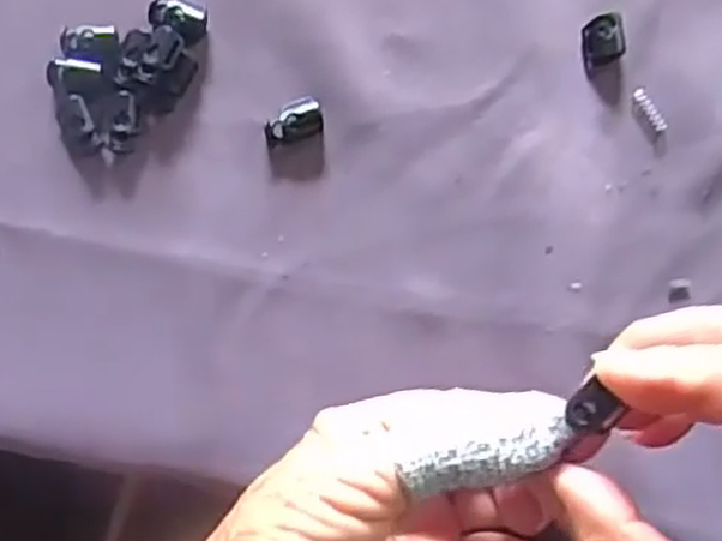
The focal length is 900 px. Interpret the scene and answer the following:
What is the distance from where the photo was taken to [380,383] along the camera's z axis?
0.325 meters

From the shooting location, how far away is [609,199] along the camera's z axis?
1.091 ft

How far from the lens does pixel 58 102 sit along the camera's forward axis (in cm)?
32.9

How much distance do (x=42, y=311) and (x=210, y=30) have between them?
0.389 ft

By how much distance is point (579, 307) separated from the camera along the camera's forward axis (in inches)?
12.71

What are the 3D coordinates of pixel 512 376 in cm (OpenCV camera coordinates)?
(5.1, 3.8, 32.0)

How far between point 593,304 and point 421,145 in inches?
3.19

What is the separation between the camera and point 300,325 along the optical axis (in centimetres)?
32.7

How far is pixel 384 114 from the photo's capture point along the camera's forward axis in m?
0.335

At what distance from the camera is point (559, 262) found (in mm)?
325

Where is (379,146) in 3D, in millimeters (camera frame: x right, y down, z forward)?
(5, -42, 335)

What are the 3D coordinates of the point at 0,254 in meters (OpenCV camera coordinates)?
(-0.135, -0.006, 0.325)

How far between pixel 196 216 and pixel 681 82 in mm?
173

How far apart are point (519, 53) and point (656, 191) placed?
67 millimetres

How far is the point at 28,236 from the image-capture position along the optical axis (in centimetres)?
32.6

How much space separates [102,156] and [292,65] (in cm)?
7.6

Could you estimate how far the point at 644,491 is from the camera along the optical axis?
0.326 metres

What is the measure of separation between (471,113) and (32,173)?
160 millimetres
